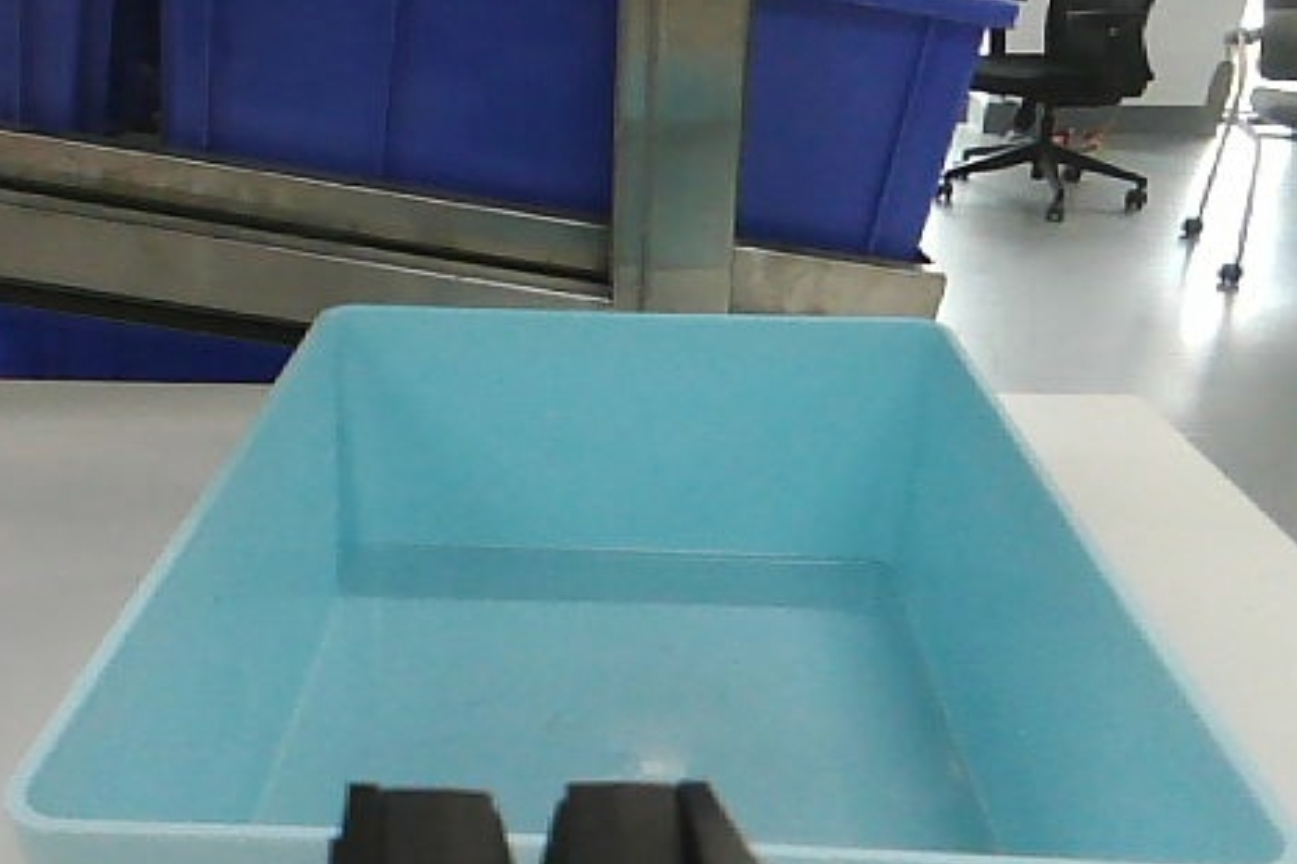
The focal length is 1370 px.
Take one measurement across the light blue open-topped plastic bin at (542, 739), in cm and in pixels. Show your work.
True span ≈ 23.4 cm
Edges: (46, 734), (1229, 748)
Span in pixels = sqrt((1229 - 46)^2 + (748 - 734)^2) = 1183 px
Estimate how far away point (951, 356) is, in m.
0.49
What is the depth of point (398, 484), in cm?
56.0
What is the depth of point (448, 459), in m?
0.56
